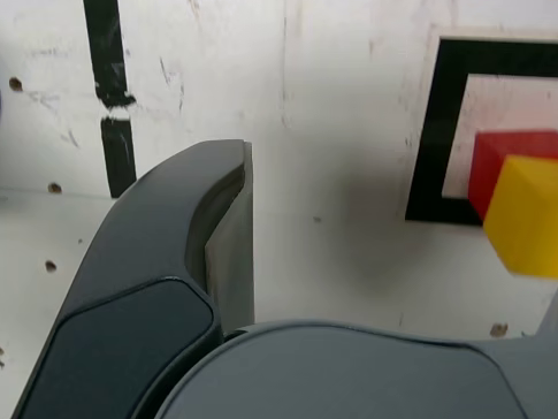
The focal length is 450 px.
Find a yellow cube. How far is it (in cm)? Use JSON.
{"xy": [547, 213], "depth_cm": 17.6}
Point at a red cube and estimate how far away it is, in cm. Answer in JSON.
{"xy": [550, 144], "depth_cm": 21.6}
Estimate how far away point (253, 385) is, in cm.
5.8
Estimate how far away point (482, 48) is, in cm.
22.4
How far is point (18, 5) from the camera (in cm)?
25.2
